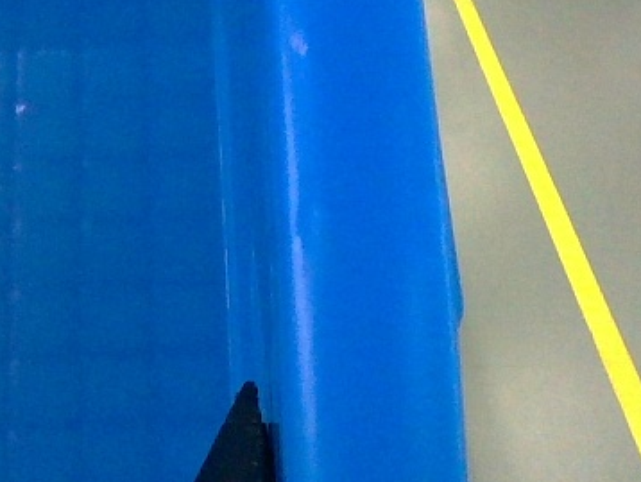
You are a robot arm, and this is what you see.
From where this photo was taken, how far away is the surface at (x=128, y=242) (inches)?
Answer:
8.7 inches
Tell me how far into the scene the surface at (x=58, y=246) sits, measured from the camera. Give it in inches.
Answer:
8.6 inches
How far does the surface at (x=135, y=276) lie from the point of view of this shot (inches)?
Answer:
8.6 inches
How far away from the viewer does the surface at (x=33, y=291) sit (inches)?
Answer:
8.4 inches
Can you tell how far the surface at (x=83, y=208) is from the camera (inches)?
Answer:
8.7 inches
depth from camera for the surface at (x=18, y=160)
Give it in inches.
Answer:
8.8 inches
